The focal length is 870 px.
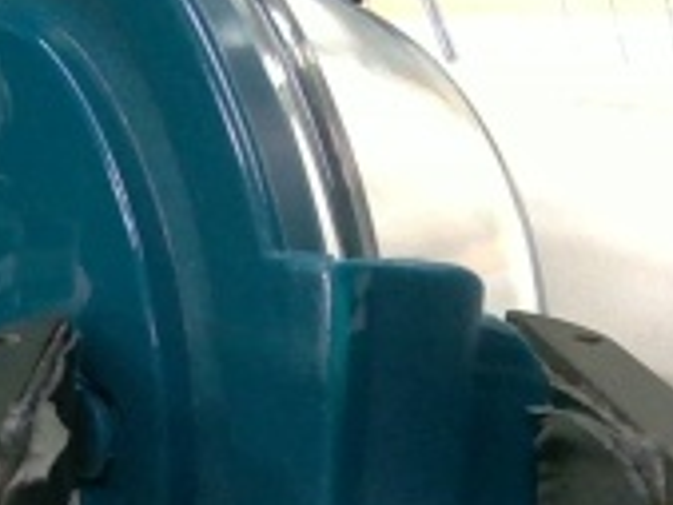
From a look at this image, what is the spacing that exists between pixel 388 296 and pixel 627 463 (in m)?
0.025

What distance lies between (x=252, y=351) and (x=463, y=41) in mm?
464

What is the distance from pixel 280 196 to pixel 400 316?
0.016 metres

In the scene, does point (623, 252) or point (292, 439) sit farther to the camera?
point (623, 252)

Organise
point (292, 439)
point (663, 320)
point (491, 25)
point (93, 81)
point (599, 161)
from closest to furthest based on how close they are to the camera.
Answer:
point (292, 439) < point (93, 81) < point (663, 320) < point (599, 161) < point (491, 25)

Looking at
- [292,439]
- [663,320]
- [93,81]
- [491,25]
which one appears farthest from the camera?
[491,25]

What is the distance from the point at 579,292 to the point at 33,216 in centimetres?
27.5

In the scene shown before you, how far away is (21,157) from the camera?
0.374 ft

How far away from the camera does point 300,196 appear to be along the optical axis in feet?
0.263

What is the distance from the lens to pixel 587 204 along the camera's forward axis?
0.382m

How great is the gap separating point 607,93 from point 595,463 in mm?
374

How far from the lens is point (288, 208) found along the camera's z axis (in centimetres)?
7.9

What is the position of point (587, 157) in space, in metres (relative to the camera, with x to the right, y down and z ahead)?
(0.108, -0.041, 0.403)

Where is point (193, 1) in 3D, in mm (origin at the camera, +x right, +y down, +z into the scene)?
(-14, -24, 85)

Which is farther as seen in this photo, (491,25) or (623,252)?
(491,25)

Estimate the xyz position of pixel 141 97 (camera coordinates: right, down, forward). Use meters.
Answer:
(-0.021, -0.017, 0.092)

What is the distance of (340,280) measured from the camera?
0.070 m

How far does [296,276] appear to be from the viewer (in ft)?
0.240

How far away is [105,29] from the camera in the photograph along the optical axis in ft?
0.321

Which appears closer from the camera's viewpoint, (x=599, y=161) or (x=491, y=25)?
(x=599, y=161)

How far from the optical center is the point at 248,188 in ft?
0.260

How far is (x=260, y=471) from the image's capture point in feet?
0.250

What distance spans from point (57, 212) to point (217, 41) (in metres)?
0.034
